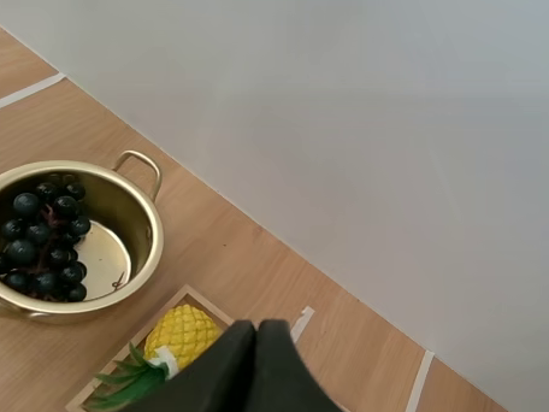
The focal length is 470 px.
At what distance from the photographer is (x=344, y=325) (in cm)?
56.8

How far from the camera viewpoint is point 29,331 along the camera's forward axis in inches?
17.39

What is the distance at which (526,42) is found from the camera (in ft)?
1.122

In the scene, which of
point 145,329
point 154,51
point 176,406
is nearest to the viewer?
point 176,406

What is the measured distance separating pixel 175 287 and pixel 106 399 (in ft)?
0.477

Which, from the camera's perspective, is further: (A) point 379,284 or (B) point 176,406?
(A) point 379,284

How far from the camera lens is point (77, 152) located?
0.582 m

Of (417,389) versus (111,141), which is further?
(111,141)

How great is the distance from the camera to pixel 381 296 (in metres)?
0.578

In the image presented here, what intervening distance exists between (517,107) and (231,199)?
14.30 inches

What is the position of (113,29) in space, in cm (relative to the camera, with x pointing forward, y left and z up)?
(55.7, 18.5, 20.5)

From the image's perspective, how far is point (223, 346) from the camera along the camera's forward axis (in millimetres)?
97

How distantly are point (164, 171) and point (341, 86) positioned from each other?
27.4 cm

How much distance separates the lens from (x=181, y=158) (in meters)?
0.625

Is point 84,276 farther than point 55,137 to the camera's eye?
No

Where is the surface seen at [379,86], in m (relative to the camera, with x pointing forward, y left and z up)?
(0.424, -0.097, 0.110)

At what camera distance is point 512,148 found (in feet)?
1.287

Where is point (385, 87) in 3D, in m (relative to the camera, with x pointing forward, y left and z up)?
(0.422, -0.102, 0.109)

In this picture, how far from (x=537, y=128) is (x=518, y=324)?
0.775 feet

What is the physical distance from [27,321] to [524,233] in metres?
0.476

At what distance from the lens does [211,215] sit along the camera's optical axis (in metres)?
0.598

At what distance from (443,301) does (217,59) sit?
37.3 centimetres

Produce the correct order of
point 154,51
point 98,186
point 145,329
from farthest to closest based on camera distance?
point 154,51 → point 98,186 → point 145,329
